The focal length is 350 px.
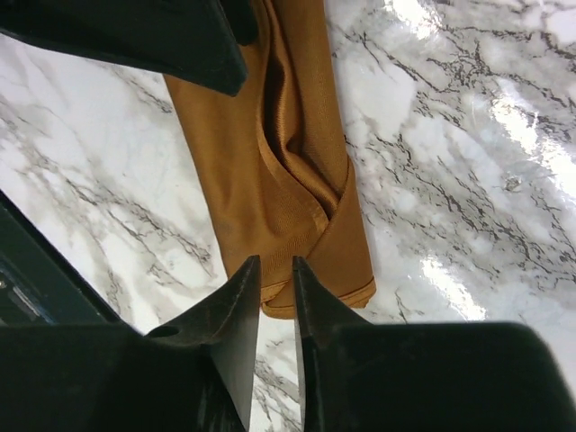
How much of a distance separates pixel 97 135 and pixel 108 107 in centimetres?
2.2

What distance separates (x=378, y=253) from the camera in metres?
0.190

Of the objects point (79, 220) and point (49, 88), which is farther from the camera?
point (79, 220)

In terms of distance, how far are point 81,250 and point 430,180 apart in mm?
262

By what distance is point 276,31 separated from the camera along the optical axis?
0.500 ft

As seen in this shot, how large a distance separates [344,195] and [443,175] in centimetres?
4.7

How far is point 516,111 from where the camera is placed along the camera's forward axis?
0.147m

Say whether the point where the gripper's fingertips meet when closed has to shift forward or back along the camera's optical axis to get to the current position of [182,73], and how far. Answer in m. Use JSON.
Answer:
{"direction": "back", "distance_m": 0.025}

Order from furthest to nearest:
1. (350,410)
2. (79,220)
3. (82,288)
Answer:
(82,288), (79,220), (350,410)

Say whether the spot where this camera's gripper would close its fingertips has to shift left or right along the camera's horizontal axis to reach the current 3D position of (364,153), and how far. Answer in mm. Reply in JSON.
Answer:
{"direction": "right", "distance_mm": 42}

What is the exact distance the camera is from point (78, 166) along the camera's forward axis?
0.248m

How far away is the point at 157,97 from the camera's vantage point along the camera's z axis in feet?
0.677

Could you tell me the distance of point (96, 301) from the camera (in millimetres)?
297

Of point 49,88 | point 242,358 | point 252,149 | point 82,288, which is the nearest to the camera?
point 242,358

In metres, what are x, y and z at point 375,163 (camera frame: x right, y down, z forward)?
(0.042, -0.027, 0.175)

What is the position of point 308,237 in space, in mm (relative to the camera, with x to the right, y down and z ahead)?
(9, 10, 189)

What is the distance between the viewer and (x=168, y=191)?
0.227 meters

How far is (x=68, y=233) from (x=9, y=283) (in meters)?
0.112

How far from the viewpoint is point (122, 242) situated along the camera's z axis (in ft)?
0.847

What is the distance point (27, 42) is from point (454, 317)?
0.212 m

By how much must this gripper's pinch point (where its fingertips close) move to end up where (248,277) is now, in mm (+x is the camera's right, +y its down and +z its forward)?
(-8, 0, -32)

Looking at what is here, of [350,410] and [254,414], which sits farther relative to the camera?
[254,414]

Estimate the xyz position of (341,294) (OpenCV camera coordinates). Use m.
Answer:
(0.025, 0.038, 0.173)

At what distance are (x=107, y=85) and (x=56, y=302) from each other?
0.694 feet

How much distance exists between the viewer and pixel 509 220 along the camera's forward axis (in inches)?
6.35

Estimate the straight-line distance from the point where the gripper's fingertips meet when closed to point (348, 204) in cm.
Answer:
4.7
